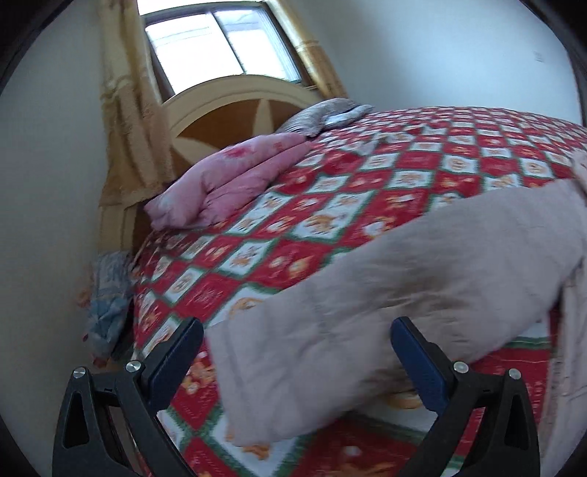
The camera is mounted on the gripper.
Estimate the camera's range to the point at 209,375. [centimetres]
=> 20.2 centimetres
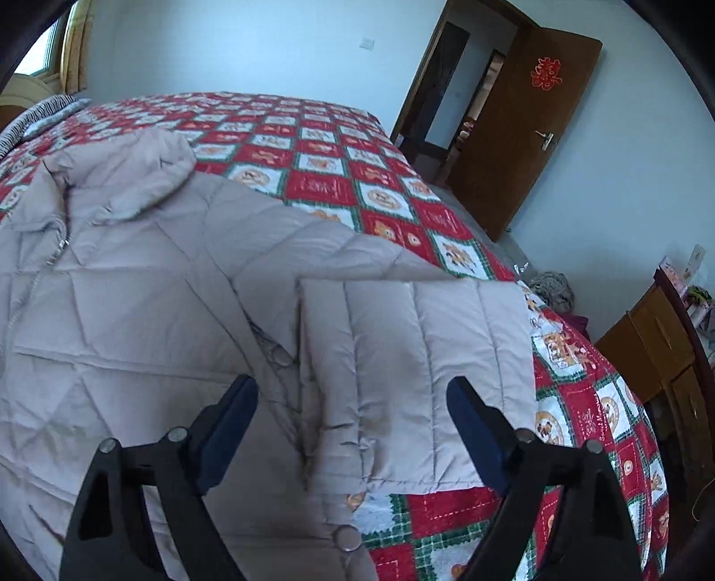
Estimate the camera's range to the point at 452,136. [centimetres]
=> 336.8 centimetres
